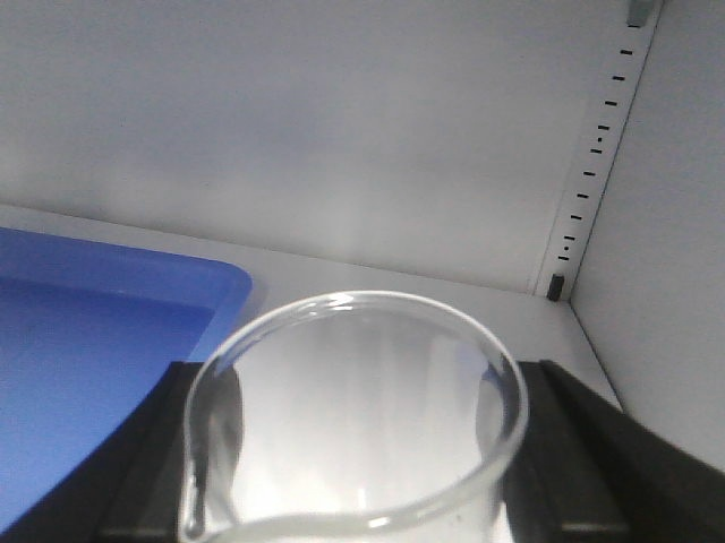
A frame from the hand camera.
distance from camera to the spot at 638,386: 36.4 centimetres.
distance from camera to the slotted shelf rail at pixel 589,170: 48.9 centimetres.
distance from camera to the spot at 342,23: 46.7 centimetres.
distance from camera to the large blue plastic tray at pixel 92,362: 34.6 centimetres.
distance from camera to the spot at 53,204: 54.6 centimetres.
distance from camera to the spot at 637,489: 7.3 centimetres.
